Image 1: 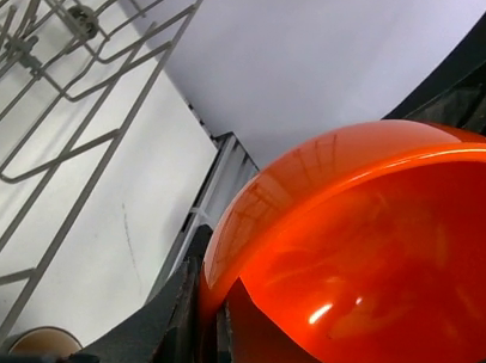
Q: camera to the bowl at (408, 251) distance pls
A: 173 mm.
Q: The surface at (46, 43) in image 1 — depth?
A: 476 mm.
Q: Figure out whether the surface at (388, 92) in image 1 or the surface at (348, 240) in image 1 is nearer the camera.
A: The surface at (348, 240) in image 1.
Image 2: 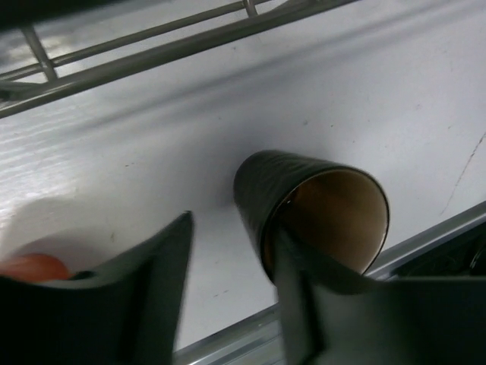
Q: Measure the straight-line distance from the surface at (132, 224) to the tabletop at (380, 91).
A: 198 mm.
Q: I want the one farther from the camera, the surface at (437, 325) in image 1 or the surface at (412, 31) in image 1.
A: The surface at (412, 31) in image 1.
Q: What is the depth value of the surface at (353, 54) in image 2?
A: 202 mm.
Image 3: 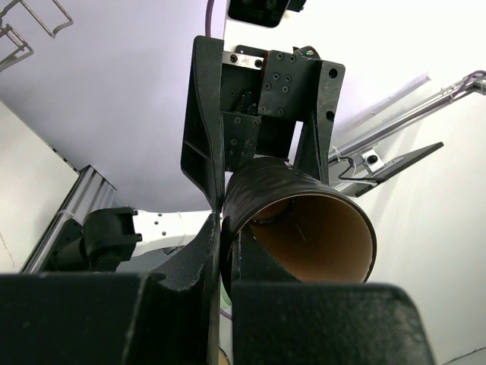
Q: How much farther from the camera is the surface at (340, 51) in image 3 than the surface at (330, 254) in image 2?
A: 516 mm.
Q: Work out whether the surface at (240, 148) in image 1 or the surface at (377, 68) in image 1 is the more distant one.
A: The surface at (240, 148) in image 1.
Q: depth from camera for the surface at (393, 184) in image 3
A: 991 mm.
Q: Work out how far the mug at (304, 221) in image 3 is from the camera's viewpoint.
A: 182 mm.
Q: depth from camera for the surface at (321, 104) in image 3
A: 224 mm.
